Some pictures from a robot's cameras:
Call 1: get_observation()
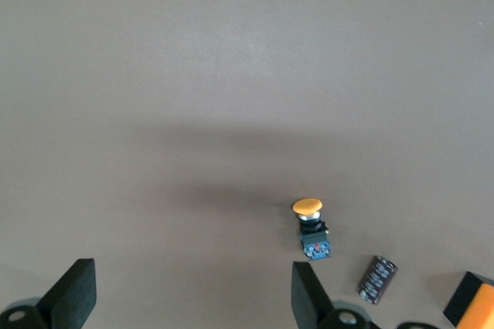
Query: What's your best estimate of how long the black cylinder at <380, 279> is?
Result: 67 mm
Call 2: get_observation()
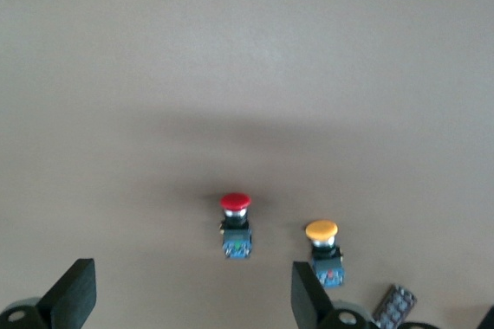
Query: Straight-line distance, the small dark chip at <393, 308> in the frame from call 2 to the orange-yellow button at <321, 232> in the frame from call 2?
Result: 144 mm
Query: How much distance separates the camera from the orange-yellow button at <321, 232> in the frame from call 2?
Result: 413 mm
